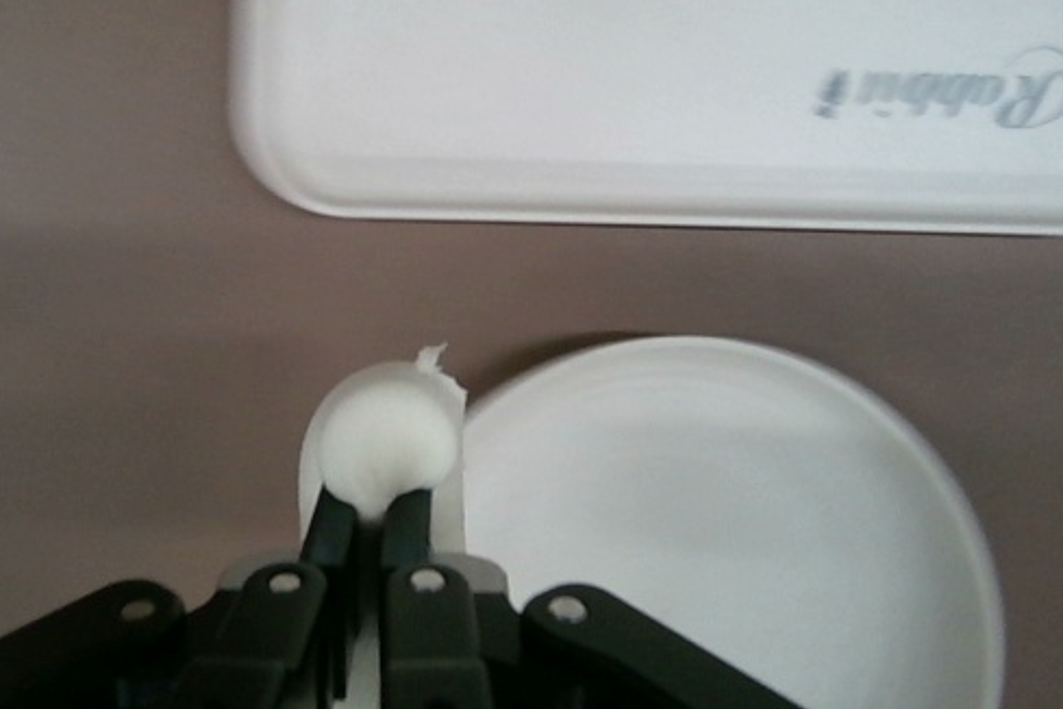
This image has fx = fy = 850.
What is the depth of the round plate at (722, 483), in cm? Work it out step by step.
Physical size ≈ 17.7 cm
Edge pixels: (479, 406), (1001, 619)
Size in the image = √((1001 − 479)² + (619 − 406)²) = 564 px
Distance from the camera = focal length × physical size / size in the image = 850 × 17.7 / 564 = 26.7 cm
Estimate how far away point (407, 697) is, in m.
0.087
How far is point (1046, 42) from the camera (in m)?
0.276
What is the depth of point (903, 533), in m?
0.265
